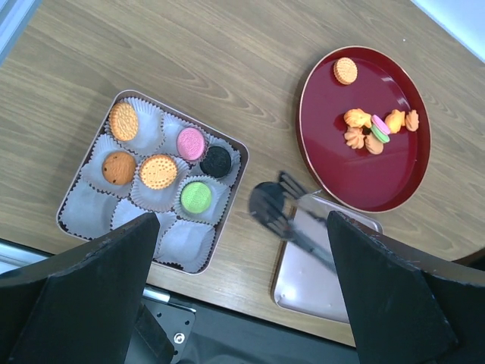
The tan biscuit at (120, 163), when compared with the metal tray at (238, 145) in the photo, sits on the left.
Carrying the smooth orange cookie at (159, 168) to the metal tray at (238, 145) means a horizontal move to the right in the frame.
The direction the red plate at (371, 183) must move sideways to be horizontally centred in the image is left.
